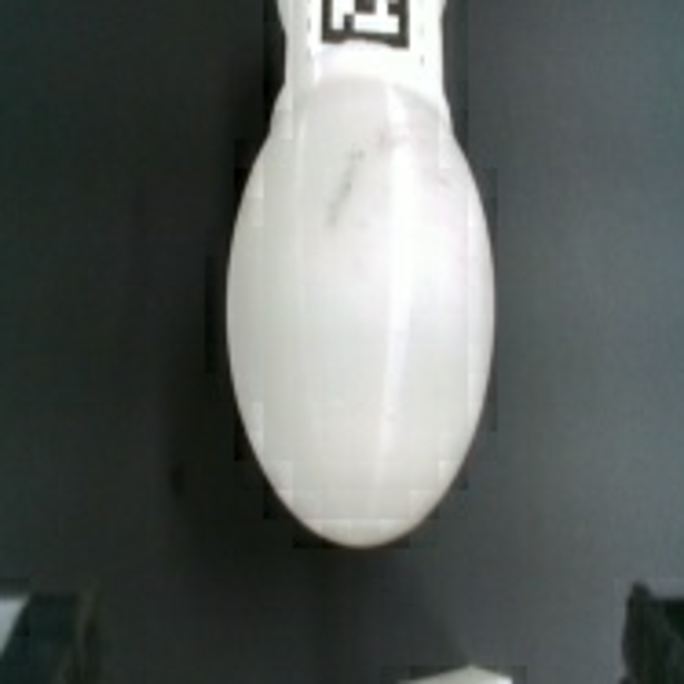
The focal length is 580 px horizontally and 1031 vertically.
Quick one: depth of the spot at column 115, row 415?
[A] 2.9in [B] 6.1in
[B] 6.1in
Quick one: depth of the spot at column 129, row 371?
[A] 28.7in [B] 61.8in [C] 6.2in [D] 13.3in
[C] 6.2in
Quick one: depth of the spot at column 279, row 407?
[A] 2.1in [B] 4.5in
[B] 4.5in
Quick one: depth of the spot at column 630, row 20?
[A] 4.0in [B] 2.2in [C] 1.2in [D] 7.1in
[D] 7.1in
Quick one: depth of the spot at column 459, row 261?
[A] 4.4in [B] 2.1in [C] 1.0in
[A] 4.4in
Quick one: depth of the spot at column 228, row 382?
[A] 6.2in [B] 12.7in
[A] 6.2in
